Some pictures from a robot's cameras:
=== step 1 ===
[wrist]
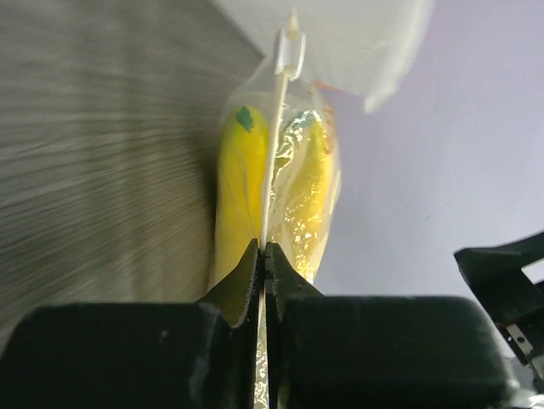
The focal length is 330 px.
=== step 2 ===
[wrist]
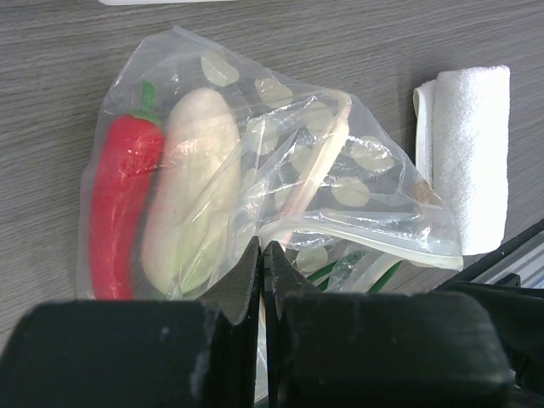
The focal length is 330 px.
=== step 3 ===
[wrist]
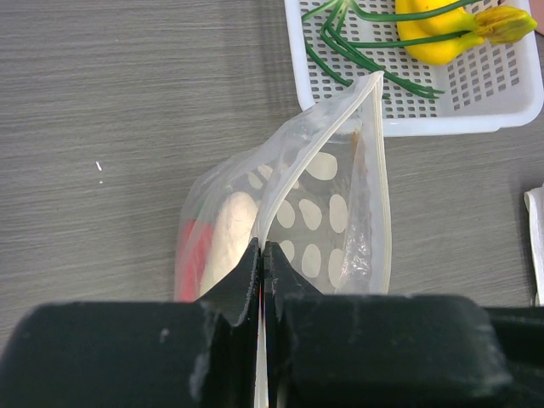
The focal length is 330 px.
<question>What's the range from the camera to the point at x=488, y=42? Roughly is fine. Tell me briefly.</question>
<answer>About 38 centimeters from the camera.</answer>
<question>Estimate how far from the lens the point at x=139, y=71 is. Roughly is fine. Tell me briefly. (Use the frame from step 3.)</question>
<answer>About 37 centimeters.</answer>
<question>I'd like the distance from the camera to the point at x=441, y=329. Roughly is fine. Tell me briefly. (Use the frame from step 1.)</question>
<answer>The camera is 3 centimeters from the point at x=441, y=329.</answer>
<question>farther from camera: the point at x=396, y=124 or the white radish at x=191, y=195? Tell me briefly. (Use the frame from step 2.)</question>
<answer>My answer is the point at x=396, y=124.</answer>
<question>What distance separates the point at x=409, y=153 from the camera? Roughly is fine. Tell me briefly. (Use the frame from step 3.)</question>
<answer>Close to 42 centimeters.</answer>
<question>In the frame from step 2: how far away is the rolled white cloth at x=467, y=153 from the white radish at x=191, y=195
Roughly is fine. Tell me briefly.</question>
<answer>25 centimeters</answer>
